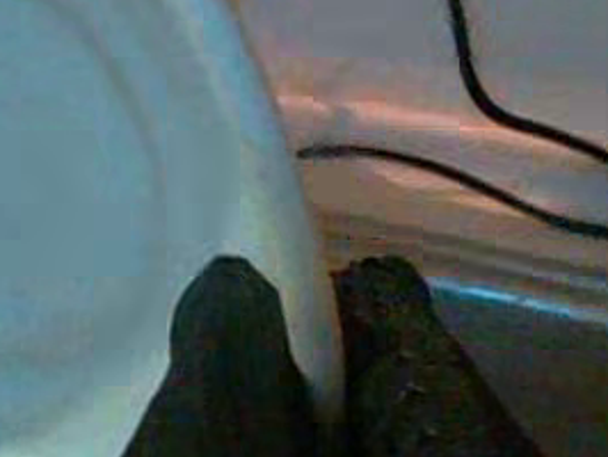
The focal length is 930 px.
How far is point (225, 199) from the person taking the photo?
10.5 centimetres

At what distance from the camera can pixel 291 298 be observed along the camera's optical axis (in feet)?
0.245

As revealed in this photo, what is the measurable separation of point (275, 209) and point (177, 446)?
0.77 inches

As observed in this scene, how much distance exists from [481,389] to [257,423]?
0.058 feet

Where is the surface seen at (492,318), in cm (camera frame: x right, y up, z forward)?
(7.2, -3.5, 36.0)

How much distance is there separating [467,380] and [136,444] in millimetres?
26

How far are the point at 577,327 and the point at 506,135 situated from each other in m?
0.106

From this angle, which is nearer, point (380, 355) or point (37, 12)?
point (380, 355)

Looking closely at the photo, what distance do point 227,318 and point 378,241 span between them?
0.312 metres

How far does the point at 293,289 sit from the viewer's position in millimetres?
74

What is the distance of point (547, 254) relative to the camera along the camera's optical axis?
38.9 cm

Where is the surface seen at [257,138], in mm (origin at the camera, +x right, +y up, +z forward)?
(-4, 7, 69)

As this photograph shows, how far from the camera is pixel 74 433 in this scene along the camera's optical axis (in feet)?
0.480

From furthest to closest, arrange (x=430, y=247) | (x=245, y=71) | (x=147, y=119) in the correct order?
(x=430, y=247), (x=147, y=119), (x=245, y=71)

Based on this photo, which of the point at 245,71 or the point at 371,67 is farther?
the point at 371,67

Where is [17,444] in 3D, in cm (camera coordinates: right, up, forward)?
(-4.9, -3.7, 15.3)

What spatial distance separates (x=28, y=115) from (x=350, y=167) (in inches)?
12.95

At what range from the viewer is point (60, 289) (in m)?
0.139

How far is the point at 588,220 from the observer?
41.1cm

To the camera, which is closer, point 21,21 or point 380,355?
point 380,355

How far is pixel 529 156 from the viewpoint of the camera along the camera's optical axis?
0.418 m

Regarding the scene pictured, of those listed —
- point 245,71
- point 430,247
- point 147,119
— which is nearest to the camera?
point 245,71

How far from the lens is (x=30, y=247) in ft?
0.455
